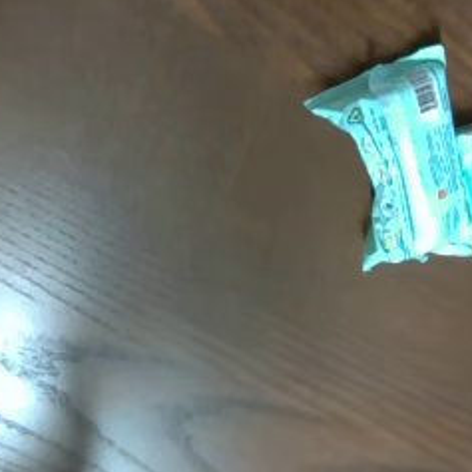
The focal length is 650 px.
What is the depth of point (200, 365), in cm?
39.1
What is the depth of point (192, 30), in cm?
35.3
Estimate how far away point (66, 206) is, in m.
0.359
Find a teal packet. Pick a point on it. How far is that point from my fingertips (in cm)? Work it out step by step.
Where the fingertips would meet: pixel (254, 455), depth ≈ 9.5 cm
Teal packet: pixel (387, 106), depth ≈ 34.5 cm
Forward = object depth - fingertip depth = 34.5 - 9.5 = 25.0 cm
Right of the fingertips ≈ 6.8 cm
Down from the fingertips ≈ -9.8 cm
Distance = √(forward² + right² + down²) = √(25.0² + 6.8² + (-9.8)²) = 27.7 cm
